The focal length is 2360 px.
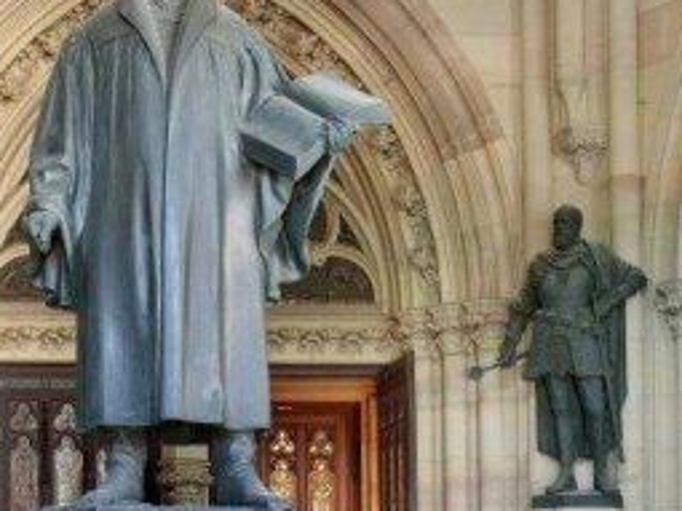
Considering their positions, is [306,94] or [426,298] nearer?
[306,94]

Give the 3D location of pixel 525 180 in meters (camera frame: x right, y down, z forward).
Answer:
(0.94, -0.38, 12.16)

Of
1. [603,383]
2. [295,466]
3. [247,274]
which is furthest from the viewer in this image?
[295,466]

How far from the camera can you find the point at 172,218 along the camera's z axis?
565cm

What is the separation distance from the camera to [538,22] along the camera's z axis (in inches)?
483

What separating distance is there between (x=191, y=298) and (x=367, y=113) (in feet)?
2.11

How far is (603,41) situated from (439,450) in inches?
91.8

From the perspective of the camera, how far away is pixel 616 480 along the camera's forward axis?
11773mm

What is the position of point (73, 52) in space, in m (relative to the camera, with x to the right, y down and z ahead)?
(-0.67, -0.51, 5.91)

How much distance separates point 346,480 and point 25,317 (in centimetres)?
259

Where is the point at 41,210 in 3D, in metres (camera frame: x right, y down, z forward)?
(-0.73, -0.11, 5.71)

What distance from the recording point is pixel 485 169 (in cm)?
1233

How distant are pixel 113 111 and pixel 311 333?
7.78m

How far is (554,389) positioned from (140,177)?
628 cm

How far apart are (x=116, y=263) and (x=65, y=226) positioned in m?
0.19

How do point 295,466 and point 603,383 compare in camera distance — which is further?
point 295,466

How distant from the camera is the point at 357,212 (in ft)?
44.1

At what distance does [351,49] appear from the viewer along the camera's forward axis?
12690mm

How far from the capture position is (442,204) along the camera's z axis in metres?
12.6

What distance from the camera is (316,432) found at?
14853mm

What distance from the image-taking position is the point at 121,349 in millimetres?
5689

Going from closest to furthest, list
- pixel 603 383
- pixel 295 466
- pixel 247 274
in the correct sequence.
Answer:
pixel 247 274
pixel 603 383
pixel 295 466
